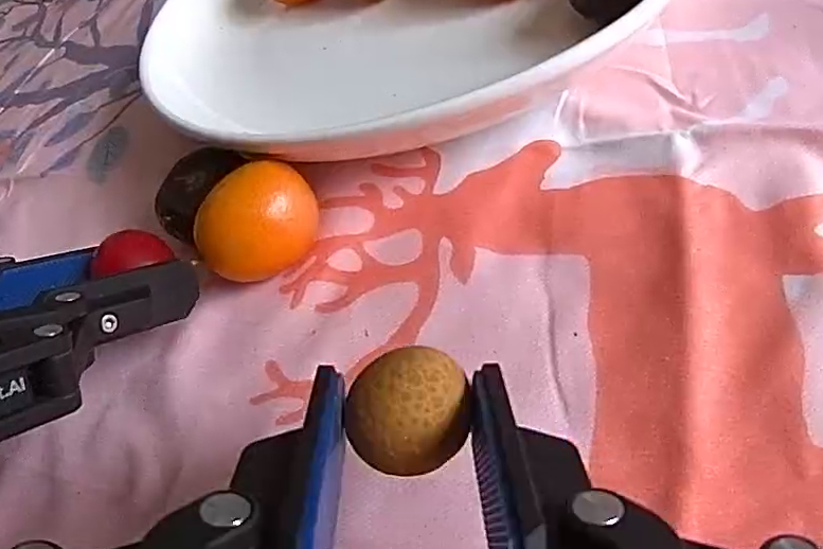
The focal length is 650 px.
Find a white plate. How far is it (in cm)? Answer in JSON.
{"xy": [342, 76], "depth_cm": 26.3}
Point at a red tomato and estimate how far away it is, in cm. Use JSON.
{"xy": [130, 249], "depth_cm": 19.9}
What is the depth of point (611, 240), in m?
0.180
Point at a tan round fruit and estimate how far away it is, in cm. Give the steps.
Location: (407, 407)
Edges: (407, 348), (407, 475)
Size in pixels = 475 - 348 = 127 px
Real size ≈ 2.3 cm
Depth = focal length · real size / size in pixels = 650 · 2.3 / 127 = 11.8 cm
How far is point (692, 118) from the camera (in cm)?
19.8
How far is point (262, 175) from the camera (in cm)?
19.9
